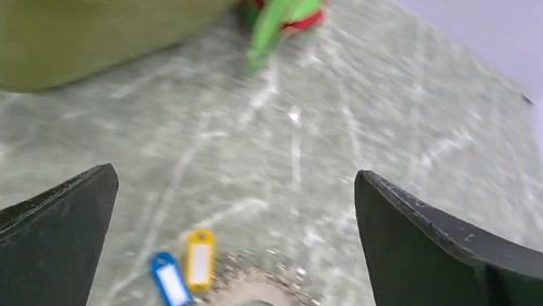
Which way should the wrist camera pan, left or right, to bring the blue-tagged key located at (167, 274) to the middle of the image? left
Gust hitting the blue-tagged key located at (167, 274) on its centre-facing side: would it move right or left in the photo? left
